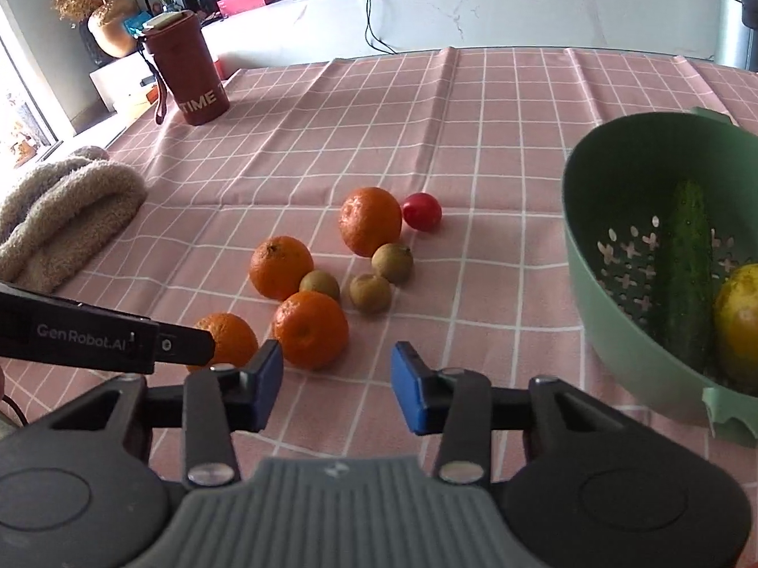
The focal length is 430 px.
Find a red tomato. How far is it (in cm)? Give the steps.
Pixel: (422, 211)
Edges: (422, 192), (422, 231)
Span in pixels = 231 - 192 = 39 px
Physical span ≈ 2.6 cm
Distance from the camera = focal length · physical span / span in pixels = 430 · 2.6 / 39 = 28.7 cm
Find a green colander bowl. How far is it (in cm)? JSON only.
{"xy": [621, 175], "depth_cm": 21.6}
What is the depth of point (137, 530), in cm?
4.2
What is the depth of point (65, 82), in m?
2.115
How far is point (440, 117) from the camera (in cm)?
39.9
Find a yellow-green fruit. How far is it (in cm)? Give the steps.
Pixel: (317, 280)
Edges: (303, 278), (339, 288)
Span in pixels = √((339 - 303)² + (288 - 278)²) = 37 px
Physical span ≈ 2.3 cm
Distance from the camera = focal length · physical span / span in pixels = 430 · 2.3 / 37 = 26.7 cm
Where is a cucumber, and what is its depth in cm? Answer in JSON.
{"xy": [681, 311], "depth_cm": 15.7}
